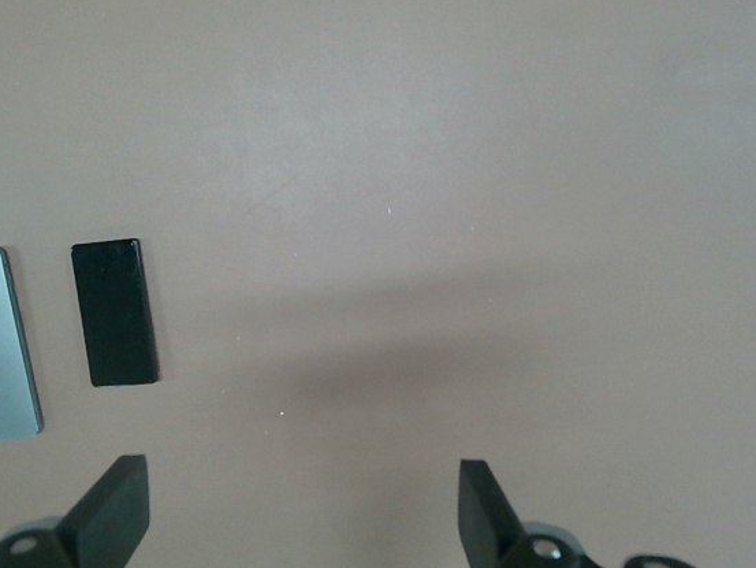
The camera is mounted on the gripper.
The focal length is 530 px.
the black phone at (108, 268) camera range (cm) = 55.8
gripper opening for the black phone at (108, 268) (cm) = 7.4
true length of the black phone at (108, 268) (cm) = 15.5
